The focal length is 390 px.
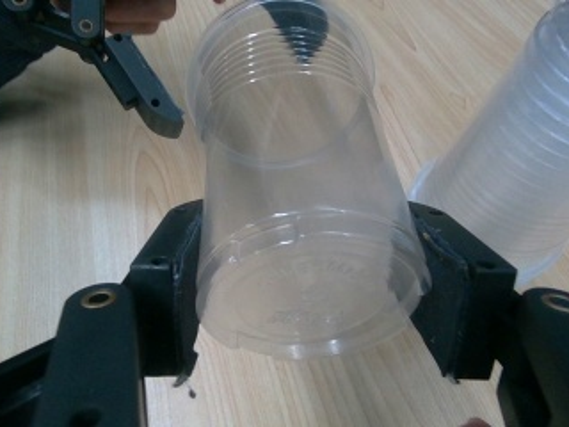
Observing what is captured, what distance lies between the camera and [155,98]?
141 mm

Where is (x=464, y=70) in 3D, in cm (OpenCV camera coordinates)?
(17.1, -13.6, 37.5)

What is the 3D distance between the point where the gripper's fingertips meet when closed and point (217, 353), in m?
0.157

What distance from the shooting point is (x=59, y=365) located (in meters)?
0.052

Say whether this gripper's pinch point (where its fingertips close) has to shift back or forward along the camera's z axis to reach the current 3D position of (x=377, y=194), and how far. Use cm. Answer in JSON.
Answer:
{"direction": "back", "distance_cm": 3.2}

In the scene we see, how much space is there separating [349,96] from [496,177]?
0.076 m

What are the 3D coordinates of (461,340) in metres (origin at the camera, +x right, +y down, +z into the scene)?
(0.035, 0.025, 0.078)

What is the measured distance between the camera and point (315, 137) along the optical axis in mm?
85

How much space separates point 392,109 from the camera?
347mm

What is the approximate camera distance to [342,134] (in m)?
0.087

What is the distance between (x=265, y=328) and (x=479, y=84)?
36.6 centimetres

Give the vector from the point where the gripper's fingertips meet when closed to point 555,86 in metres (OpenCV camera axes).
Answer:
(0.076, -0.043, 0.003)

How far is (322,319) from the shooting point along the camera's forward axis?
8.6 centimetres

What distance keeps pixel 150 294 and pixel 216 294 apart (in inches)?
0.50

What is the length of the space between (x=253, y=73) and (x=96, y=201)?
23.9 centimetres

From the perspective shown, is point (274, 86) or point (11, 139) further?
point (11, 139)

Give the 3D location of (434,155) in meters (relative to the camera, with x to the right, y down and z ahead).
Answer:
(0.122, -0.047, 0.323)

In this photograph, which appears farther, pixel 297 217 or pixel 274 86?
pixel 274 86

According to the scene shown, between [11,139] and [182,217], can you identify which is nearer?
[182,217]

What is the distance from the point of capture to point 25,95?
347 millimetres

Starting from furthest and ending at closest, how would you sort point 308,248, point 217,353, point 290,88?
point 217,353
point 290,88
point 308,248

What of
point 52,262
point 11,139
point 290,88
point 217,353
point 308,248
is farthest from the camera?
point 11,139

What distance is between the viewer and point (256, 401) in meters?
0.227

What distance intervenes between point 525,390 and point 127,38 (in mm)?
154

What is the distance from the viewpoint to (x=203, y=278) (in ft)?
0.251

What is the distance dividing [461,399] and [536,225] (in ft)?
0.442

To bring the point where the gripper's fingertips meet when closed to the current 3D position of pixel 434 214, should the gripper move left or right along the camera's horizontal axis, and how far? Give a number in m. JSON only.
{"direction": "right", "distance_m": 0.034}
